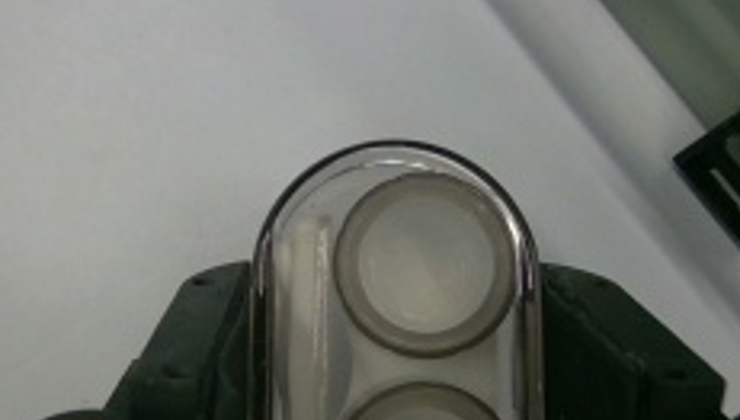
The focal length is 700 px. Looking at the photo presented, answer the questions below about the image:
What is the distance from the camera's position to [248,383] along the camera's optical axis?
3.40 inches

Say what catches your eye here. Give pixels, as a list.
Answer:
- clear case (395, 373)

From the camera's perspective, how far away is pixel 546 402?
0.086 metres

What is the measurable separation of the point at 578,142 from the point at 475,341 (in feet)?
0.283

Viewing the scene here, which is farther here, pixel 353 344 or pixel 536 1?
pixel 536 1

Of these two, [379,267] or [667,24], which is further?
[667,24]

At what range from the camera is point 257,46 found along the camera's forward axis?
160mm

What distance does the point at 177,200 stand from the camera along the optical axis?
151 millimetres

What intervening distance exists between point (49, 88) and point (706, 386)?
144mm

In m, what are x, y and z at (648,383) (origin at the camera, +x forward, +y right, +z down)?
(0.069, 0.028, 0.017)

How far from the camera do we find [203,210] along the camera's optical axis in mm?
151

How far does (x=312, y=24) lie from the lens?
0.161 m

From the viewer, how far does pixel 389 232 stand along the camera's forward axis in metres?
0.084

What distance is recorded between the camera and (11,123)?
0.506 feet

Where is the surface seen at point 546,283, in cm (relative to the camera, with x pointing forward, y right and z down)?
(9.0, 2.2, 1.0)

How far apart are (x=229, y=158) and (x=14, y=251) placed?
0.051m
